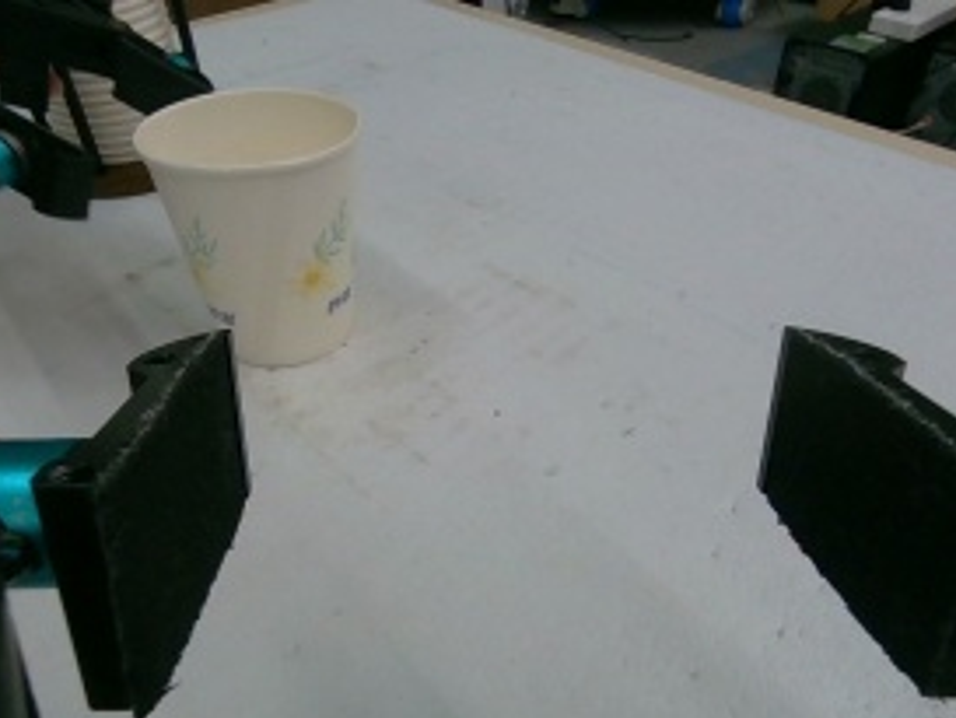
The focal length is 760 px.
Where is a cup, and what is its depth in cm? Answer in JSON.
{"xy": [260, 264], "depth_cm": 25.1}
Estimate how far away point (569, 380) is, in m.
0.28
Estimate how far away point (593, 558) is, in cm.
21.7
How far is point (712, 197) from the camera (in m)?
0.37
